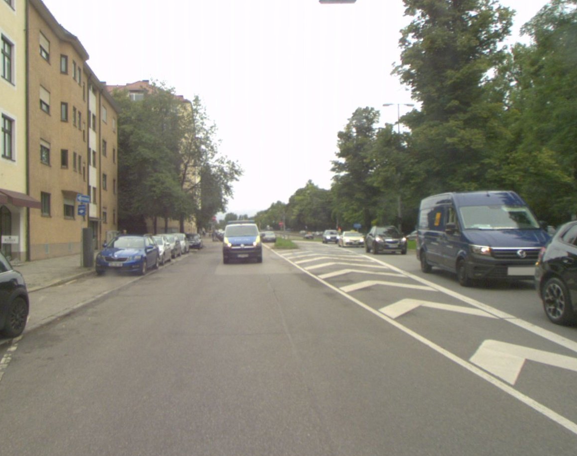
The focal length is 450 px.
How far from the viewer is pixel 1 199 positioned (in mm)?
15615

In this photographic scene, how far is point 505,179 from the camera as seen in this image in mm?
30124

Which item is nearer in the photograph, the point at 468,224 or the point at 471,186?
the point at 468,224

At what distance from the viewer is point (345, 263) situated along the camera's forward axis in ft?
68.4

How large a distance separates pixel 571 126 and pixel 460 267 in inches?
277

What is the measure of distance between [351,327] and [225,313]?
8.74 ft

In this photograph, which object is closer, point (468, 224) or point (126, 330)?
point (126, 330)

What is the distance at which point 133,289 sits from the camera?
12.9 m

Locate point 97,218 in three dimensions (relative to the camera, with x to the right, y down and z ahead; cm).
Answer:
(-1475, -76, 3286)

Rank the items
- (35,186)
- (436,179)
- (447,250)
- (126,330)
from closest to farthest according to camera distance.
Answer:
(126,330) < (447,250) < (35,186) < (436,179)

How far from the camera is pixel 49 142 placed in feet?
74.4

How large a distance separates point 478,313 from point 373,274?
23.5 feet

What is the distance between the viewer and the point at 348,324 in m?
8.07

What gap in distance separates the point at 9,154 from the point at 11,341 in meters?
15.7

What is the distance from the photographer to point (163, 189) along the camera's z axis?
3623 cm

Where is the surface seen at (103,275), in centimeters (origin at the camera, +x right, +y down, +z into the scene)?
(-676, 174, 1557)

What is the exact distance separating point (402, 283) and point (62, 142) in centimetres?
2073

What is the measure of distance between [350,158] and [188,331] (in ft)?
157

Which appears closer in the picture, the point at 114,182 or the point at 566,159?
the point at 566,159

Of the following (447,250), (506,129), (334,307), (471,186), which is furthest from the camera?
(506,129)

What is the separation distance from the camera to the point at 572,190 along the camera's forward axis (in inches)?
2480

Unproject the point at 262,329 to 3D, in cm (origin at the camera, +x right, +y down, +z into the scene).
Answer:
(-49, 171, 762)

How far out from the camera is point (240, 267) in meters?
19.9
